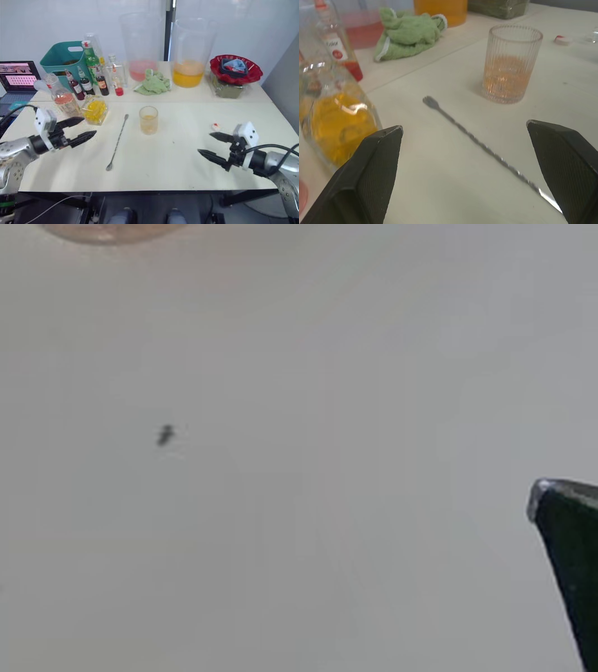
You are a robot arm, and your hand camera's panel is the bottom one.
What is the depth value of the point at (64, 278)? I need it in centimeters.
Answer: Its depth is about 27.0 centimeters.
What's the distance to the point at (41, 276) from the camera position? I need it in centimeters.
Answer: It's about 27.0 centimeters away.
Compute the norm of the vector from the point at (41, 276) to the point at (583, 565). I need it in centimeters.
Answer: That's roughly 21.5 centimeters.
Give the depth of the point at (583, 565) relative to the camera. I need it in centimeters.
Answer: The point at (583, 565) sits about 9.9 centimeters away.
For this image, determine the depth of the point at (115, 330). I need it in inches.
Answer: 10.1 inches or so.
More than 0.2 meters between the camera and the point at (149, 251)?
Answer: Yes
